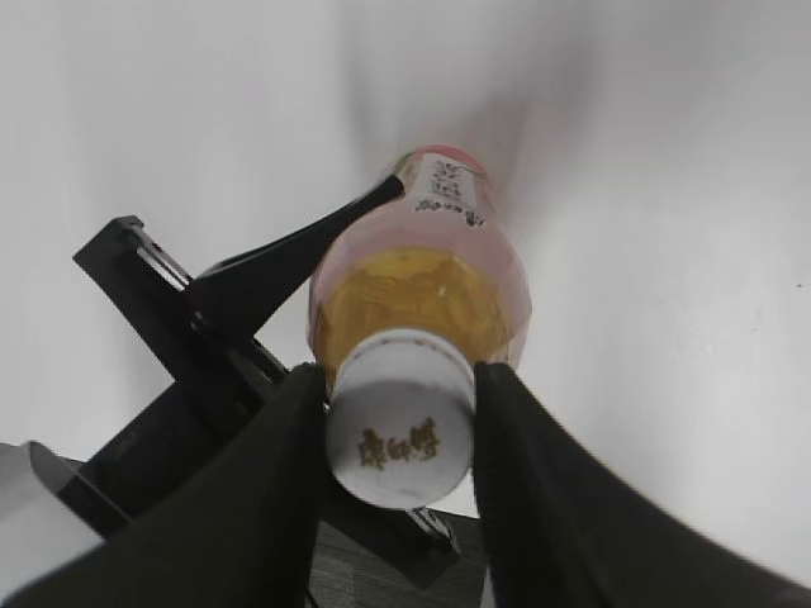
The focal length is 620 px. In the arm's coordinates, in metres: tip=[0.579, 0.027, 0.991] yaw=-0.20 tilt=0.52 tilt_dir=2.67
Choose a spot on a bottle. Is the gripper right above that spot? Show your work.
Bottle: at (418, 280)
Where the gripper would land: (402, 411)
Error right in the image ≈ -0.006 m (as if seen from straight overhead; perspective puts the point's pixel right of the landing spot)
Error up in the image ≈ 0.020 m
Image right, in the arm's axes = (cos(yaw), sin(yaw)) = (cos(-0.20), sin(-0.20)) = (0.980, -0.199)
Image up, in the arm's axes = (-sin(yaw), cos(yaw)) = (0.199, 0.980)
Move = error right × image right + error up × image up = -0.006 × (0.980, -0.199) + 0.020 × (0.199, 0.980) = (-0.002, 0.021) m
New position = tip + move = (0.579, 0.027) + (-0.002, 0.021) = (0.577, 0.048) m
Length of the move = √((-0.002)² + 0.021²) = 0.021 m
Lined up (within 0.02 m)? 0.021 ≥ 0.02, so no
